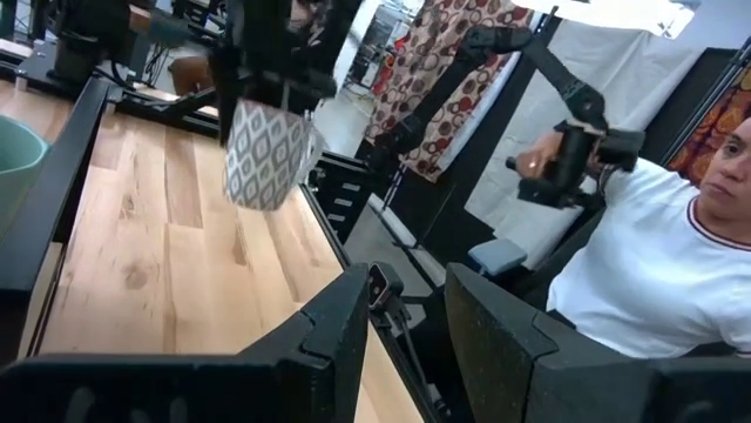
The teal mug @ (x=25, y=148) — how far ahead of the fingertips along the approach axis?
0.123 metres.
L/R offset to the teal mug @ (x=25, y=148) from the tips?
Approximately 0.218 metres left.
